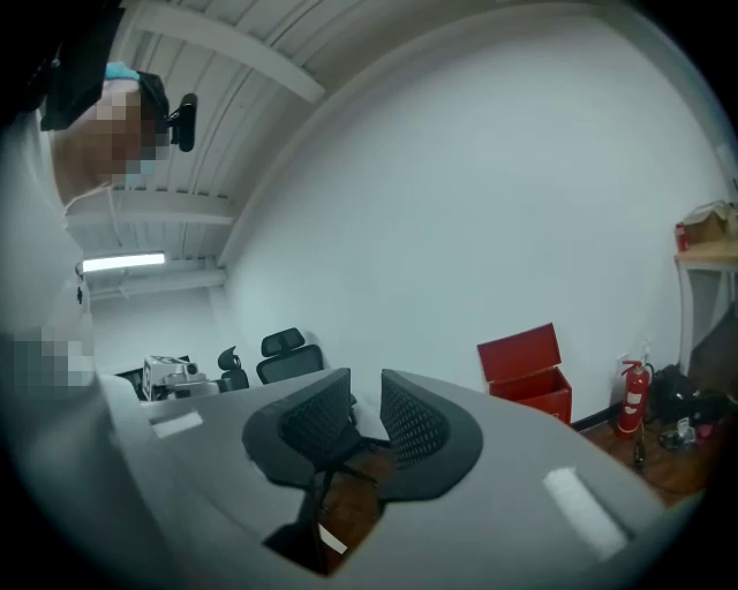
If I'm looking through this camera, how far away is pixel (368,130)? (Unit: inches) Maybe 28.9 in.
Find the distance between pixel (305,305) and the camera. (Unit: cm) It's roughly 114.8 cm from the lens.
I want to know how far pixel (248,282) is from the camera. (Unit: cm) I'd say 157.2 cm.
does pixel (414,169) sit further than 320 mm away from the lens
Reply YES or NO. YES.
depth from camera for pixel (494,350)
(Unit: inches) Depth: 23.7 in.
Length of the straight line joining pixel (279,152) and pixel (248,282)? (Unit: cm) Looks like 124.6 cm.
